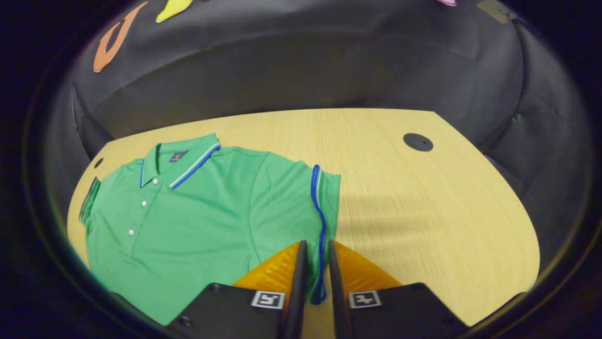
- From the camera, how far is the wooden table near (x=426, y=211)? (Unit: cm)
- approx. 15.2 centimeters
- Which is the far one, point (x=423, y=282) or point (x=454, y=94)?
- point (x=454, y=94)
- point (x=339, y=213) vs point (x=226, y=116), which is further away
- point (x=226, y=116)
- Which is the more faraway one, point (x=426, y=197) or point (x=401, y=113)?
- point (x=401, y=113)
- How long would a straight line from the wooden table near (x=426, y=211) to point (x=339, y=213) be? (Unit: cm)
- approx. 9.3 centimeters
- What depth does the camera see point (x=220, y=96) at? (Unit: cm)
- approx. 34.6 centimeters
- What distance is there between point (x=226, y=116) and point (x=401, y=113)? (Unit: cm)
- approx. 39.4 centimeters
